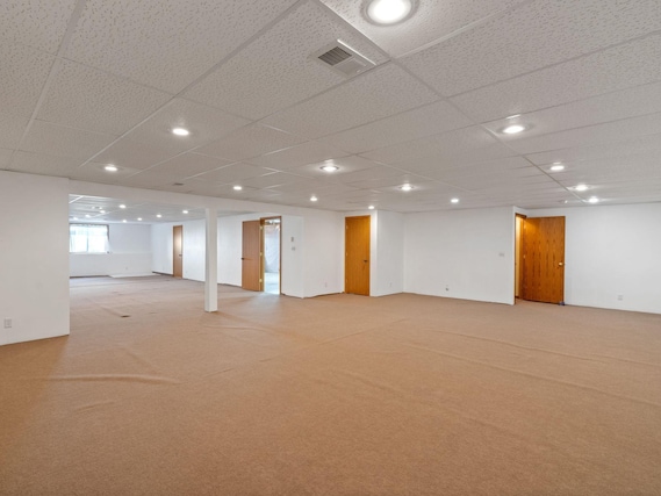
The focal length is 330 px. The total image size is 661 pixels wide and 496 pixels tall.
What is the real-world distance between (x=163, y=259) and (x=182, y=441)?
13629 millimetres

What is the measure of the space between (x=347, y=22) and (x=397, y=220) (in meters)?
8.75

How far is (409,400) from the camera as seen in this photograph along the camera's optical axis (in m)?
3.06

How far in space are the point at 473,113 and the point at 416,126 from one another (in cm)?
43

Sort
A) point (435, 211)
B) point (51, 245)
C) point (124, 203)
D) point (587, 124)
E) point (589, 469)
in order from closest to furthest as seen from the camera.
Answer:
point (589, 469), point (587, 124), point (51, 245), point (124, 203), point (435, 211)

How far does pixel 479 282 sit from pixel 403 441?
716cm

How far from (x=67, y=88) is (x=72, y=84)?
0.09 meters

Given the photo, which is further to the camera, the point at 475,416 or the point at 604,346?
the point at 604,346

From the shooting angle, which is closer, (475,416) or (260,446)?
(260,446)

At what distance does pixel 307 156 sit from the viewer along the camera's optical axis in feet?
12.0

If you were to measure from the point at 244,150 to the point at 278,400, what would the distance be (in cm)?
246

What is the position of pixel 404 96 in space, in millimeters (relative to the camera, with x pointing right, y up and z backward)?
(484, 995, -2214)

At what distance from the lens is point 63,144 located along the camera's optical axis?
10.5ft

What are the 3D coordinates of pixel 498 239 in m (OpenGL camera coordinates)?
(4.15, 0.20, -8.42)

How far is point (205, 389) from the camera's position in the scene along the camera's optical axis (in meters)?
3.17

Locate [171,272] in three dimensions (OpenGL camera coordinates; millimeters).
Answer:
(-6786, -1038, -13879)

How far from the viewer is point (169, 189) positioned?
601 centimetres

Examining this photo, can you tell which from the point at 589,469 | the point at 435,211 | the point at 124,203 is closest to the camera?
the point at 589,469

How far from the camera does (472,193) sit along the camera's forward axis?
6314 millimetres

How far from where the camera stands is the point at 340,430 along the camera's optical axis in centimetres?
255

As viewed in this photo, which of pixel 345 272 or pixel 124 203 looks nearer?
pixel 124 203

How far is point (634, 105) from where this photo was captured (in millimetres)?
2342

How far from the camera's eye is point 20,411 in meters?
2.67
